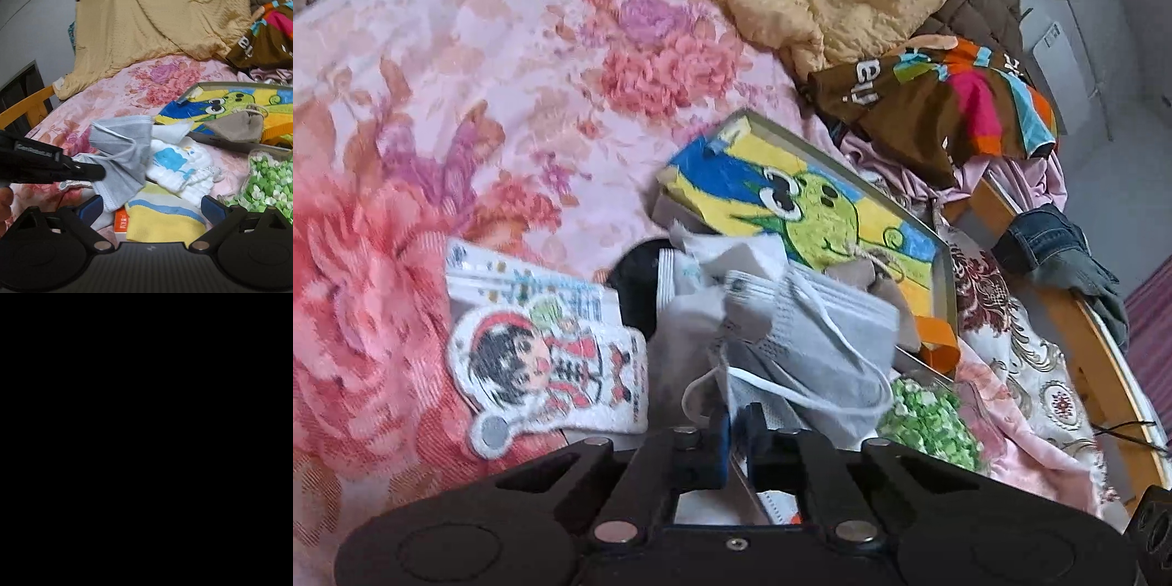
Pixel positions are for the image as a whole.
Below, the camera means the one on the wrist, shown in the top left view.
What is the distance between the tan blanket at (161, 34) and the beige pouch at (235, 128), measured point to point in cm? Answer in JSON.
Answer: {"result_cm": 79.1}
Which one's nearer, the tan blanket at (161, 34) or the orange box at (122, 222)? Answer in JSON.
Answer: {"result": "orange box"}
The orange box at (122, 222) and the yellow striped cloth at (163, 223): distance in cm? Answer in JSON.
Answer: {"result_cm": 4.6}
What depth does the camera see the beige pouch at (235, 128) at in cm? Answer in JSON.
Answer: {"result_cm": 26.9}
